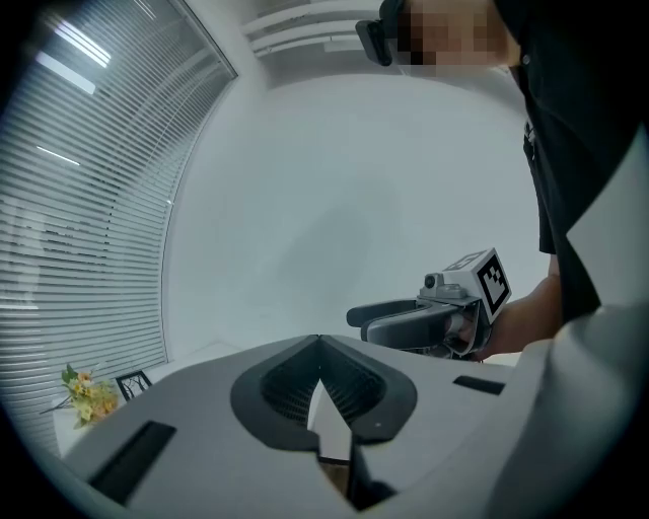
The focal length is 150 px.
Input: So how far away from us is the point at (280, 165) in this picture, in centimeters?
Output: 70.3 cm
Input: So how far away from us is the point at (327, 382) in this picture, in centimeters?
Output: 9.5 cm
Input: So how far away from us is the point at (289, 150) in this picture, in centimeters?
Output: 70.1 cm
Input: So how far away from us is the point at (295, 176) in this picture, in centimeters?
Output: 68.6 cm
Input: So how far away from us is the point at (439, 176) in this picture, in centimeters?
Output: 56.2 cm
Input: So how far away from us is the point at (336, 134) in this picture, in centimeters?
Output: 66.7 cm
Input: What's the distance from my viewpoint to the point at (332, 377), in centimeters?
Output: 9.0 cm
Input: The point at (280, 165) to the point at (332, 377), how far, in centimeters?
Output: 86.7 cm
